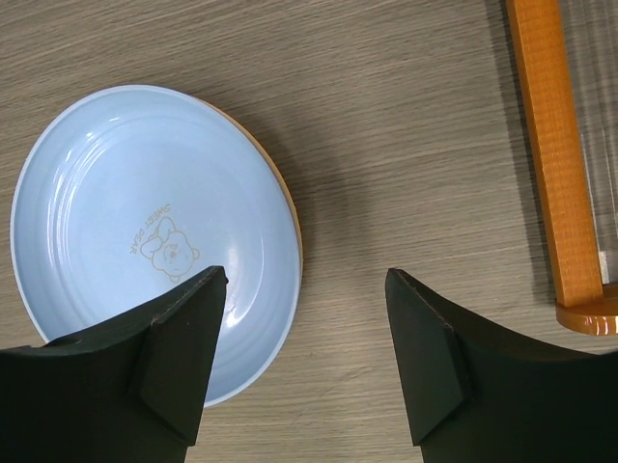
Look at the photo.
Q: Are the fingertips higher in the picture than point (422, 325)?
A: Yes
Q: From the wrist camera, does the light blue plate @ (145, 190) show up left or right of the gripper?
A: Left
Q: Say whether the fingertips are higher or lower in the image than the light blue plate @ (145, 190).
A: Lower
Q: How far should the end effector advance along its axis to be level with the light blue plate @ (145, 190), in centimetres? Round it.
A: 10 centimetres
